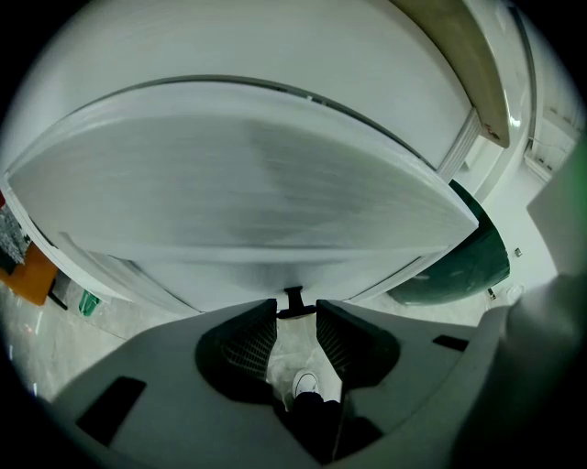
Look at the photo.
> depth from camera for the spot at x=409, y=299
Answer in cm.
61.9 centimeters
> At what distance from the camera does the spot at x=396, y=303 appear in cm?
65.8 centimeters
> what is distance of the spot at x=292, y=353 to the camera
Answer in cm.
39.2 centimeters
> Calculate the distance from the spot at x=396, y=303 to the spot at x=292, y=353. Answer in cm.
67.9 centimeters
